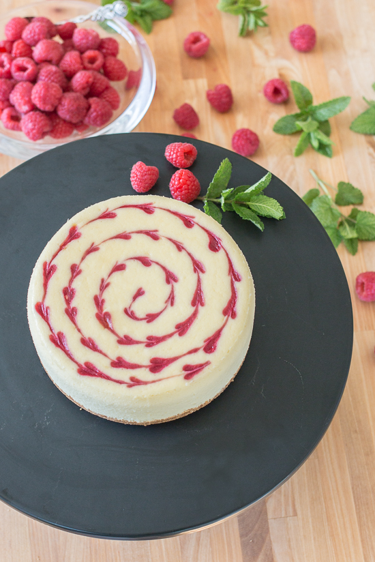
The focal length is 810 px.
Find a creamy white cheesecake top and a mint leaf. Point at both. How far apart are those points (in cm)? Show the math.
Creamy white cheesecake top: at (142, 307), depth ~ 56.6 cm
Mint leaf: at (330, 108), depth ~ 77.3 cm
Difference across the image ~ 24.9 cm
Depth difference = 77.3 - 56.6 = 20.7 cm
Distance = sqrt(difference across the image**2 + depth difference**2) = sqrt(24.9**2 + 20.7**2) = 32.4 cm
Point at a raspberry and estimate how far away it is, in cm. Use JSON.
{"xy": [184, 186], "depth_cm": 60.9}
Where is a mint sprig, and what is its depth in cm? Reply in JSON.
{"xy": [240, 198], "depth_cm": 61.2}
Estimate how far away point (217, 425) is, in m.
0.56
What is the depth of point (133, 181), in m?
0.61
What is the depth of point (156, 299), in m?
0.57
